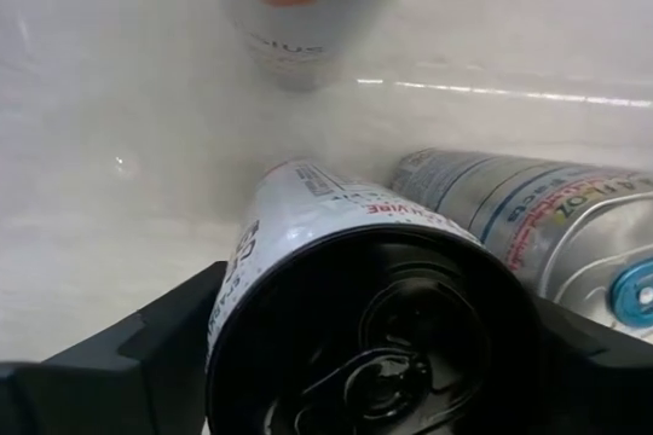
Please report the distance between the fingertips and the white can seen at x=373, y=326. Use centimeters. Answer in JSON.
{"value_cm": 4}
